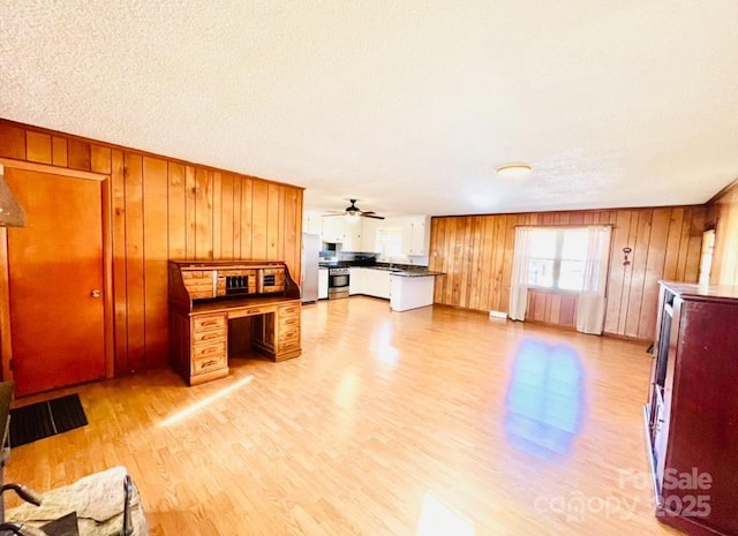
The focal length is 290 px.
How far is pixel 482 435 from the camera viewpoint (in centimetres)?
233

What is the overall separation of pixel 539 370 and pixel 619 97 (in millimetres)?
3065

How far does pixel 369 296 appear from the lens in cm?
812

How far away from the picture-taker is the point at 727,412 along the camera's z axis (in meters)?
1.51

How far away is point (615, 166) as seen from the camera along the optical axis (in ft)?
9.36

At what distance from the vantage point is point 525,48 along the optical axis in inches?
50.6

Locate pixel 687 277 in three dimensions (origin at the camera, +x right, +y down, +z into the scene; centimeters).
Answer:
(508, 15, 466)

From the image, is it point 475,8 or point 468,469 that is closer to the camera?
point 475,8

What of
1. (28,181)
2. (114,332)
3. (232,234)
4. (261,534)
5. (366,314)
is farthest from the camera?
(366,314)

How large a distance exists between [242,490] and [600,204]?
19.9 feet

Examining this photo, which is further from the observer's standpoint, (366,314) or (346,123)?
(366,314)

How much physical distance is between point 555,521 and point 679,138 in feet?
8.89

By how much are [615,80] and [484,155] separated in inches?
47.9

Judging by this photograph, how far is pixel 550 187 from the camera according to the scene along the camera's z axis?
378cm

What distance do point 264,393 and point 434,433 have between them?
1.63m

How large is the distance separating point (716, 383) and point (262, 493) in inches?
101

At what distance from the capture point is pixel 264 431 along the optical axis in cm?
228

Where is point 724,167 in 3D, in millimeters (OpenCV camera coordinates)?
(3350, -945, 2750)

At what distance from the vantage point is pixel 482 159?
110 inches

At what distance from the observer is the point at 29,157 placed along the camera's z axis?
8.07ft

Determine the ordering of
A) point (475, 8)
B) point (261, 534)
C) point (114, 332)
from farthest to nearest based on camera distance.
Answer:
point (114, 332) > point (261, 534) > point (475, 8)

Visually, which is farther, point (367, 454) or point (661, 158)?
point (661, 158)

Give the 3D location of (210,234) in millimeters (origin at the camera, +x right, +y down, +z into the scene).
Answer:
(-1939, -409, 3570)
